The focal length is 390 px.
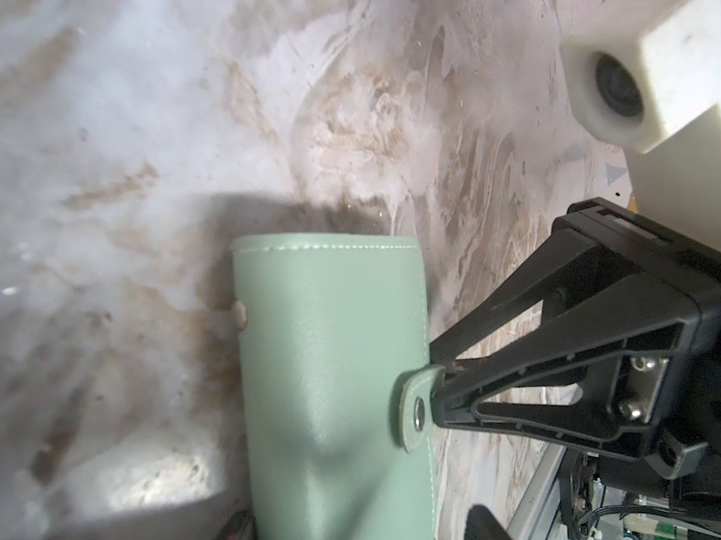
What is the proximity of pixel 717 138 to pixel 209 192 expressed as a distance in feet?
0.415

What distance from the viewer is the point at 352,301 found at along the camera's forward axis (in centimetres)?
9.8

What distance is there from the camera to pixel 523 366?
0.126 m

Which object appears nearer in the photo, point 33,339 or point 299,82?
point 33,339

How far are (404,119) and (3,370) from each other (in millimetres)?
139

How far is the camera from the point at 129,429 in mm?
75

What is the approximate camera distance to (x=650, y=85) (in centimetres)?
9.7

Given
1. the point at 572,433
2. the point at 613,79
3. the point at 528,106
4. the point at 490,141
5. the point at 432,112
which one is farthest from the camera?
the point at 528,106

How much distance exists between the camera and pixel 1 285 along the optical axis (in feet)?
0.206

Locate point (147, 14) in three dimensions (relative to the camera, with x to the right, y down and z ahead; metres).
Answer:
(-0.043, -0.047, 0.084)

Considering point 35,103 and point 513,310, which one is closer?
point 35,103

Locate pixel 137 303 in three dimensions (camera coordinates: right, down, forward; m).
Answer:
(-0.044, 0.006, 0.078)

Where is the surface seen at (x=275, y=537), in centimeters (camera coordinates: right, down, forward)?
(-1.9, 5.6, 8.2)

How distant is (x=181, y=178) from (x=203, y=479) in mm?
63

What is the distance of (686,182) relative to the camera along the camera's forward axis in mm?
124

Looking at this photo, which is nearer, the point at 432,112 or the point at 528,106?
the point at 432,112

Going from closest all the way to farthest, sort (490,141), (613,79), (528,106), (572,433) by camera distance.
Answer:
(613,79), (572,433), (490,141), (528,106)

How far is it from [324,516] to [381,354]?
0.040 meters

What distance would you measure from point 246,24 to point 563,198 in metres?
0.333

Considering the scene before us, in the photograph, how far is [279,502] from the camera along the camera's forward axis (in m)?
0.082

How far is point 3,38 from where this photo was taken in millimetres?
67

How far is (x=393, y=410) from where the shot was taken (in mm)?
111
